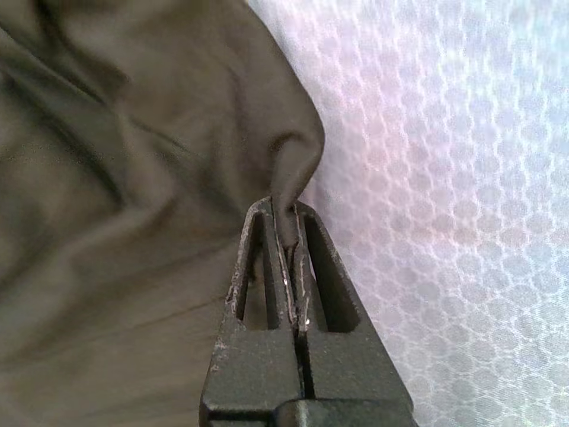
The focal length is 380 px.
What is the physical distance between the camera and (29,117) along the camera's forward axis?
0.422ft

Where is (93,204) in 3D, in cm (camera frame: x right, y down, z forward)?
(-6.9, -0.3, 13.2)

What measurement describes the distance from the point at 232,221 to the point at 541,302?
10.0cm

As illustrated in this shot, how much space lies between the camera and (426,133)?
126 mm

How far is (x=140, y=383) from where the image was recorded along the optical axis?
13.7 centimetres

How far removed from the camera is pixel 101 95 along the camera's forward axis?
12.8cm

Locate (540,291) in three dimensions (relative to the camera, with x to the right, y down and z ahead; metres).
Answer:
(0.078, 0.024, 0.125)

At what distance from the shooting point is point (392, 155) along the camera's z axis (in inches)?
5.06

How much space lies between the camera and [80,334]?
14.0 centimetres

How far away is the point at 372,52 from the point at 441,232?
0.062 m

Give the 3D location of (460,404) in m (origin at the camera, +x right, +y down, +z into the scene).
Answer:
(0.058, 0.063, 0.132)

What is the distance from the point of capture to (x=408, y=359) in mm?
133

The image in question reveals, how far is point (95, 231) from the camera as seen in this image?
0.131 meters

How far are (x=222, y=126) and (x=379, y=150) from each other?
0.052 metres

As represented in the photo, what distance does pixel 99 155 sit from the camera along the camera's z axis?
0.130 meters

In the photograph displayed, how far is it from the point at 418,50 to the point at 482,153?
38mm

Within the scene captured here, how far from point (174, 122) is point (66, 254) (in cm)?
6.2

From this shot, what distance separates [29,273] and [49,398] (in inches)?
1.98
